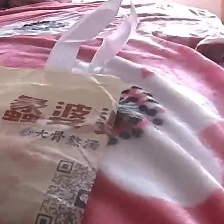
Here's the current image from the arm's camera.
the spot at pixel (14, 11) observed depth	36.1 inches.
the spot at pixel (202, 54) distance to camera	16.9 inches.
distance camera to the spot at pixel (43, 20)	28.5 inches.
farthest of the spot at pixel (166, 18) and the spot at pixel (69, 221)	The spot at pixel (166, 18).
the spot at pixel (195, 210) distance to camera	6.7 inches.
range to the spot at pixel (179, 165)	7.9 inches.
